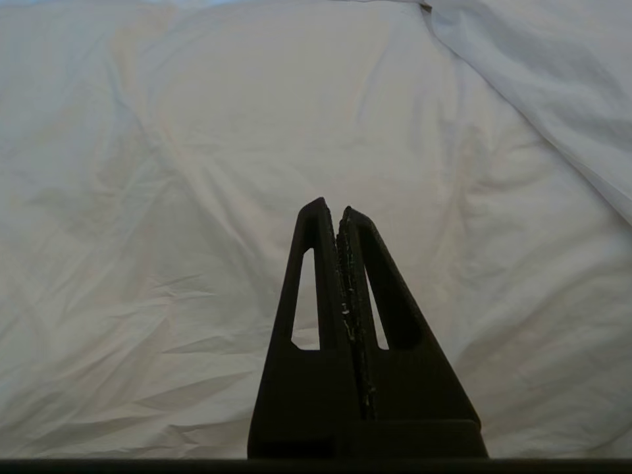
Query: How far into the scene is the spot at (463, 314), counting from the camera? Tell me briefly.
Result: 37.6 cm.
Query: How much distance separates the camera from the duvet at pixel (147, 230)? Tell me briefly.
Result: I'd estimate 39.5 cm.
